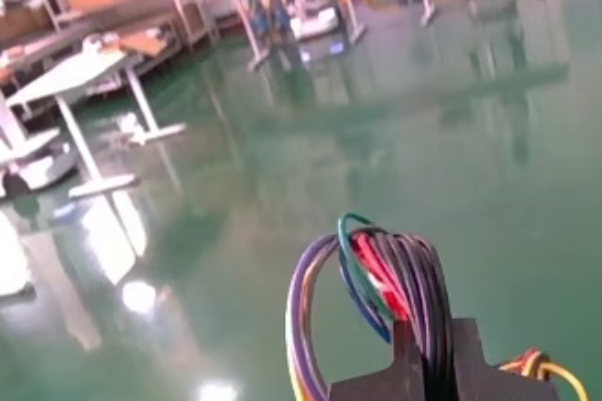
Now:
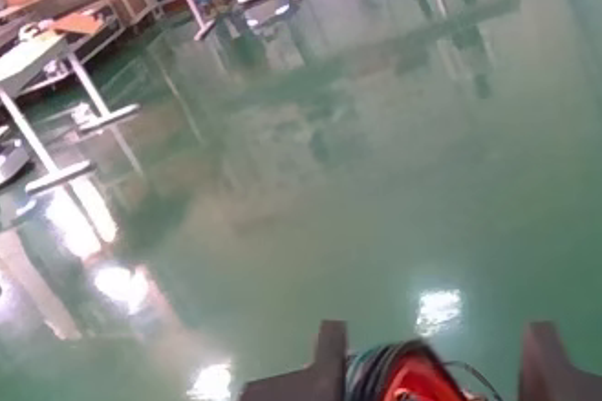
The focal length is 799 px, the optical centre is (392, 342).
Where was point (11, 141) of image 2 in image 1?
[60, 145]
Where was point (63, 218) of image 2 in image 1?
[99, 228]
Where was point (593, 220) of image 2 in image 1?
out of view
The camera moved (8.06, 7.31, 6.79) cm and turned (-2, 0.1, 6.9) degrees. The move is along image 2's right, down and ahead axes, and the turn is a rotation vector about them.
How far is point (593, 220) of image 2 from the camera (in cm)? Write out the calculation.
In image 1: out of view, so can't triangulate
Estimated depth ≈ 223.7 cm
